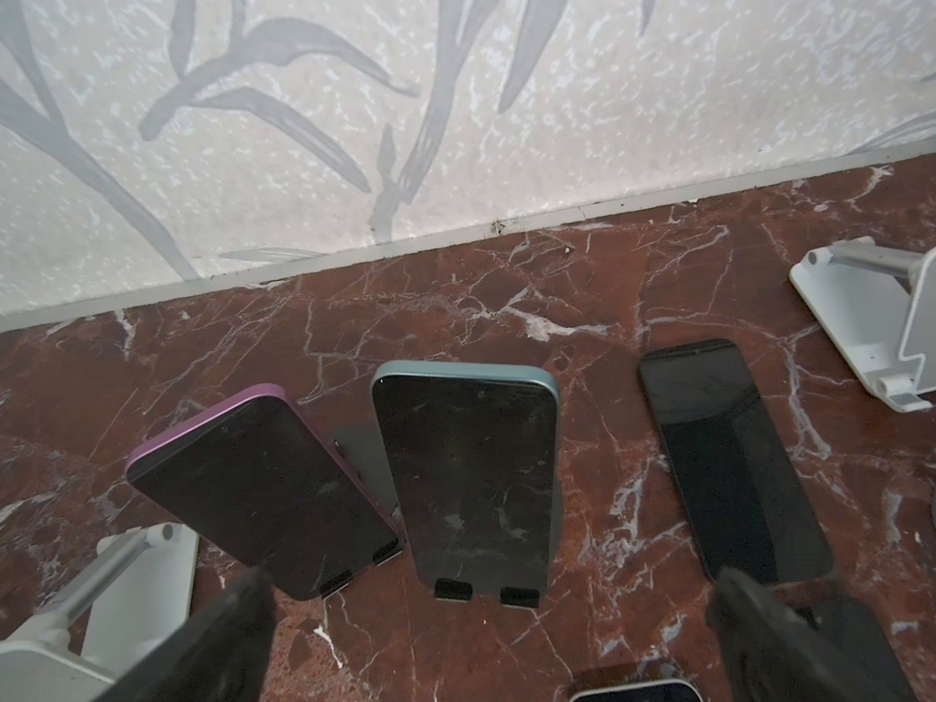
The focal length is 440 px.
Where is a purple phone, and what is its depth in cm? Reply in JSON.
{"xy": [263, 492], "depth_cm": 21.5}
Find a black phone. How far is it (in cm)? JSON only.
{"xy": [733, 460], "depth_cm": 28.3}
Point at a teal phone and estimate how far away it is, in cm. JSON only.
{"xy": [465, 479], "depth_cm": 18.5}
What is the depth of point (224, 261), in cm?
44.8
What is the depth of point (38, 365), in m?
0.406
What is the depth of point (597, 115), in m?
0.374
